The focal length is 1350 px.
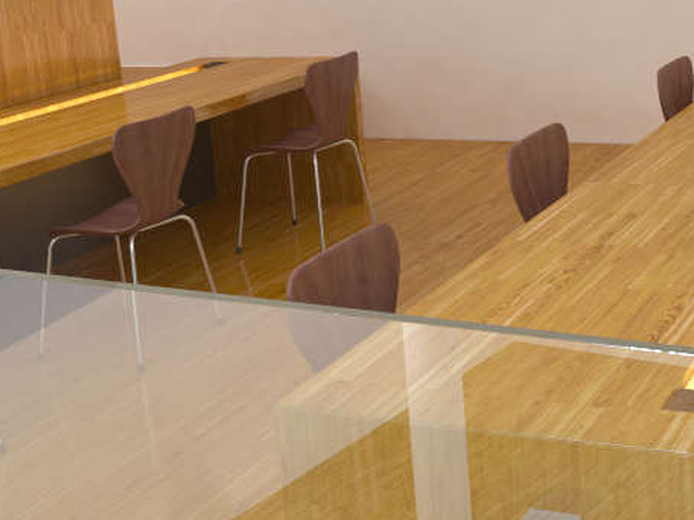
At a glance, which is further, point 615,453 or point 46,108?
point 46,108

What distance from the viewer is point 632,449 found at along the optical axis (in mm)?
1566

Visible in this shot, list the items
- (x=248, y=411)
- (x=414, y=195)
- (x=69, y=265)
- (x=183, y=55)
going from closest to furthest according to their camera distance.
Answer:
1. (x=248, y=411)
2. (x=69, y=265)
3. (x=414, y=195)
4. (x=183, y=55)

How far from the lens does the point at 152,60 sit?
296 inches

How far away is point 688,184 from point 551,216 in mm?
381

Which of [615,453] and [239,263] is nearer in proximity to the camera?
[615,453]

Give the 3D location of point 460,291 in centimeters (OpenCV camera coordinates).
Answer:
(20, 5, 234)

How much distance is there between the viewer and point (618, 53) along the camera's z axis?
6247 mm

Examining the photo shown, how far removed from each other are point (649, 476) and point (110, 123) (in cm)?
307

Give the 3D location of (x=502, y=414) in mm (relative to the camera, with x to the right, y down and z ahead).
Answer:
(192, 189, 1651)

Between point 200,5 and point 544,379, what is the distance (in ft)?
19.5

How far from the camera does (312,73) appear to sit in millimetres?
4700

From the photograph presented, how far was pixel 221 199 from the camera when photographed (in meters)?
5.89

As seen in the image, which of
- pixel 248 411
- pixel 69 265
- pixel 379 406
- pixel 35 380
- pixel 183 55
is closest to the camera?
pixel 379 406

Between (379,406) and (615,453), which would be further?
(379,406)

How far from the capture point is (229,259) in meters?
4.95

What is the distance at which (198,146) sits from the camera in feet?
19.1

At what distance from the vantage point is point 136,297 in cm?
193

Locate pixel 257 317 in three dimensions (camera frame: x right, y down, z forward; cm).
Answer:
(-12, 8, 182)

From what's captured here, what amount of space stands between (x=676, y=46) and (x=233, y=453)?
4689 millimetres

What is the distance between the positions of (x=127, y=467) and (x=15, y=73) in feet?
10.3

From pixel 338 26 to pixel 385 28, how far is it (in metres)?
0.27

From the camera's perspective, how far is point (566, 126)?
6475 mm
